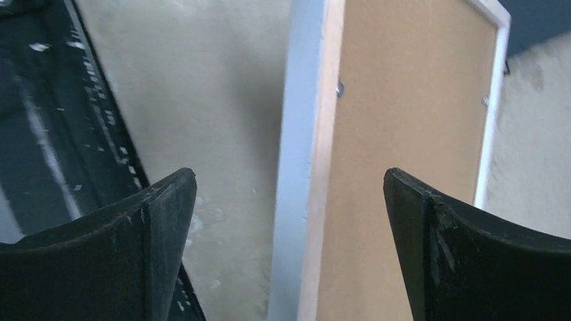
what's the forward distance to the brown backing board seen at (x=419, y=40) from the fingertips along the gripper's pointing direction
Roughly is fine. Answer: About 11 cm.
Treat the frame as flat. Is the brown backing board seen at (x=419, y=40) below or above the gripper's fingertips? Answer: Above.
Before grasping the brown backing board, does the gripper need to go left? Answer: No.
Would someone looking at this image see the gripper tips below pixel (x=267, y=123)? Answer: Yes.
